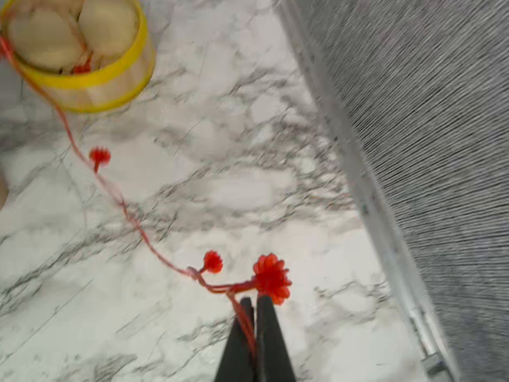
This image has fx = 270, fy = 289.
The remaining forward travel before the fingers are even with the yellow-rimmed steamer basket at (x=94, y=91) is 25.7 cm.
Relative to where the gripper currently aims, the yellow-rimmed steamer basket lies 19.1 cm left and 1.0 cm up.
